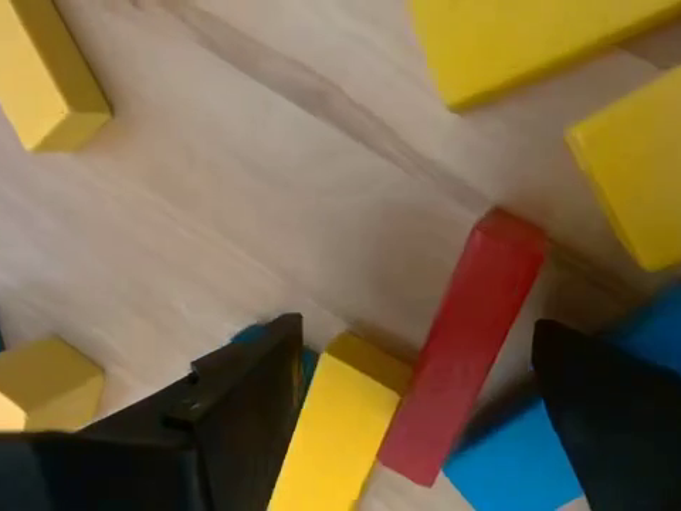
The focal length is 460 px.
| left-right and up-down from the gripper axis to the yellow block at column 332, row 425 | Left 1 inch, down 1 inch. |
| depth of the small red rectangular block at column 467, row 341 | 4 inches. |
| left/right shift for the blue block at column 666, row 354 | Right 2 inches. |
